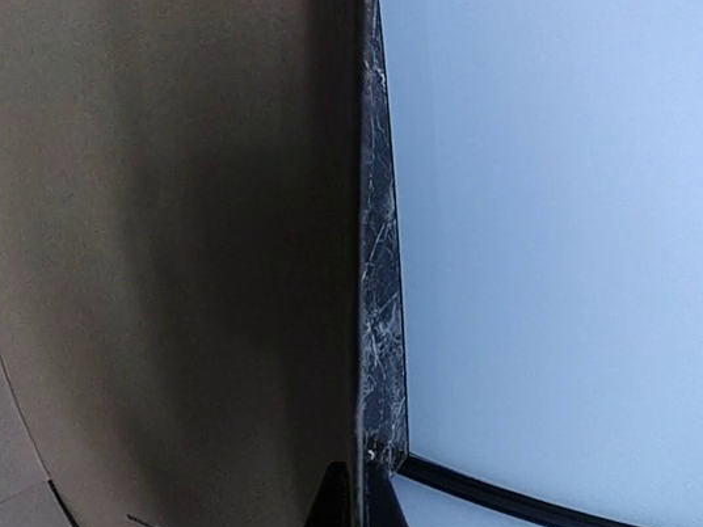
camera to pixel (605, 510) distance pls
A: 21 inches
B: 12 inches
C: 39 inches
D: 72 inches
A: 21 inches
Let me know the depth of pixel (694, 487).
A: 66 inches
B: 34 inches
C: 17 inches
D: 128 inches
C: 17 inches
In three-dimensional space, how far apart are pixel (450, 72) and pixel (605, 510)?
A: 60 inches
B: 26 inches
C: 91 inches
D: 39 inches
B: 26 inches
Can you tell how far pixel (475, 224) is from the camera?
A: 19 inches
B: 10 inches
A: 19 inches
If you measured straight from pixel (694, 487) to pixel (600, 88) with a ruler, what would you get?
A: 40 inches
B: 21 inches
B: 21 inches
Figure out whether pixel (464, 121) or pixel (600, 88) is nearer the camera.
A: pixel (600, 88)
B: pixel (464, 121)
A: pixel (600, 88)
